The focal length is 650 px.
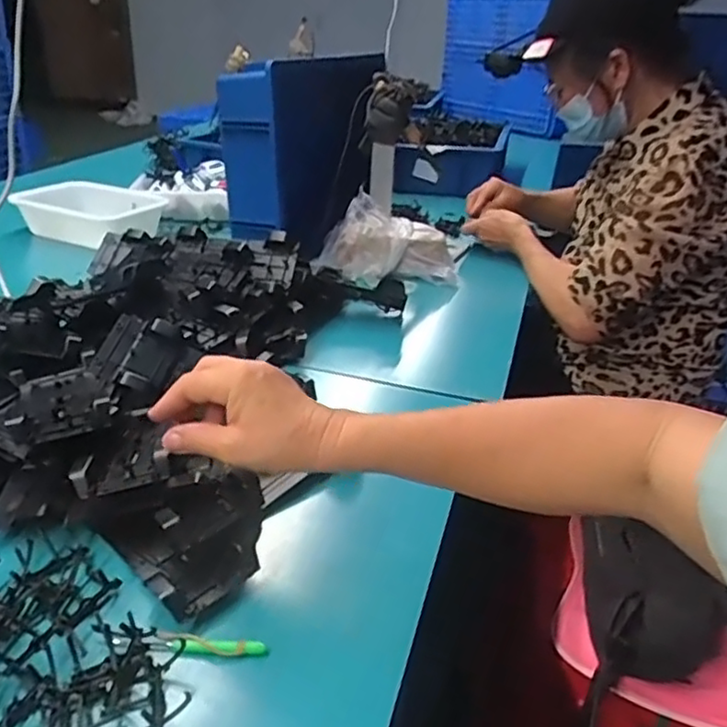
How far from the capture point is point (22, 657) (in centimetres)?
40.3

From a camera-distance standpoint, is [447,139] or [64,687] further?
[447,139]

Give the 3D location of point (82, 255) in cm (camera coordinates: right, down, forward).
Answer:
(-49.6, -18.9, 112.2)

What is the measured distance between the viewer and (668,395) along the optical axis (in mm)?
1094

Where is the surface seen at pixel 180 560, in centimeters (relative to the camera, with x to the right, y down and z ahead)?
(-14.1, 15.1, 48.5)

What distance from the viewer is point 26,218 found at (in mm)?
1106

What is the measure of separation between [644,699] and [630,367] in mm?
545

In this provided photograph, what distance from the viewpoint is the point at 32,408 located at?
0.552m

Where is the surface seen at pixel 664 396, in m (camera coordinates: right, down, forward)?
(0.490, 0.055, 1.094)

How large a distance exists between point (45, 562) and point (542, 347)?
2.813 feet

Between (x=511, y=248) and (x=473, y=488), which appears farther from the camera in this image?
(x=511, y=248)

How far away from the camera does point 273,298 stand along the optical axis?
783 millimetres

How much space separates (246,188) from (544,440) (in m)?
0.747

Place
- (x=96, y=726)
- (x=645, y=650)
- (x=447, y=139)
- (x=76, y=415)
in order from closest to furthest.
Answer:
(x=96, y=726)
(x=76, y=415)
(x=645, y=650)
(x=447, y=139)

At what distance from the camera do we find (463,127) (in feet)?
5.732

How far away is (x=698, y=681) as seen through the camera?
67.1 cm

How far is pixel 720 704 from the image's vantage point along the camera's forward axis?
2.171 feet

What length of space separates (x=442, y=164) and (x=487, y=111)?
120.4cm

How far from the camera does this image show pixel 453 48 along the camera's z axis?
2.456 meters

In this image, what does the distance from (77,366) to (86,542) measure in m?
0.193

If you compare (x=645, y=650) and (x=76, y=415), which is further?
(x=645, y=650)

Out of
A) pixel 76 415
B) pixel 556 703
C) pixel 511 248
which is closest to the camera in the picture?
pixel 76 415

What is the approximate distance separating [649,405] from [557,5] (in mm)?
767
